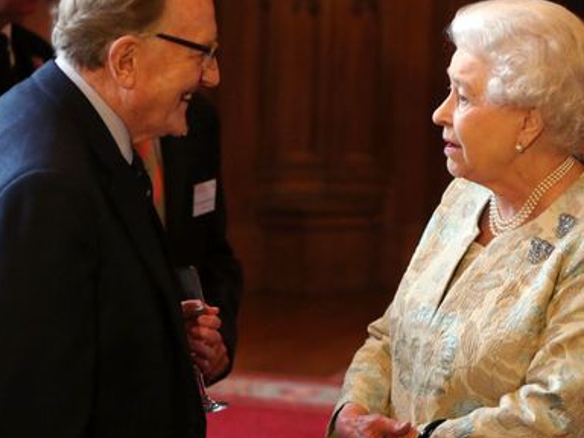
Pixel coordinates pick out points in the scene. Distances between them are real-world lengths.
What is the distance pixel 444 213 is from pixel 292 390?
393 centimetres

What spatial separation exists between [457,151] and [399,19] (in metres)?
6.37

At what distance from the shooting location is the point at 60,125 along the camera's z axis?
7.23ft

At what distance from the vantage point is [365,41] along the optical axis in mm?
8824

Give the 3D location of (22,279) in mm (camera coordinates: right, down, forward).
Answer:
(-362, 80, 2075)

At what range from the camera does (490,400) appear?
2519 millimetres

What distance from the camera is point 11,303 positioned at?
6.82 feet

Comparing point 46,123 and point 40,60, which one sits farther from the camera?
point 40,60

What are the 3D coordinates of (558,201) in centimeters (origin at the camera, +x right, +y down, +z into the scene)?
(44, -3, 253)

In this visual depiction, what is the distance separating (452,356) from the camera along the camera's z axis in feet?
8.36

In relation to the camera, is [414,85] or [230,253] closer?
[230,253]

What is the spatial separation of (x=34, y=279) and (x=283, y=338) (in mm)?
5584

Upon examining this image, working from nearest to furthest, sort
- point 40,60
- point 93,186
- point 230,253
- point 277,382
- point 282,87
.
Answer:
point 93,186 → point 230,253 → point 40,60 → point 277,382 → point 282,87

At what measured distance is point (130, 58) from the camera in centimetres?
229

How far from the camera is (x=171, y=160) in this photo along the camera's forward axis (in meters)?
3.30

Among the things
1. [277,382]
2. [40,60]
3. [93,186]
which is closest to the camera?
[93,186]

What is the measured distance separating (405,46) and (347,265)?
129 cm

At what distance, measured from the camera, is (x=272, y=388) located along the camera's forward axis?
6634mm

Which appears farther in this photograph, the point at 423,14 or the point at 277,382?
the point at 423,14

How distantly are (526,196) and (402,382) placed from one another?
395 mm

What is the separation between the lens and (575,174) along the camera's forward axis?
8.46 ft

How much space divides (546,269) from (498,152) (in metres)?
0.21

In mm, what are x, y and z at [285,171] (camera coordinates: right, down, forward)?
(-39, -271, 8789)
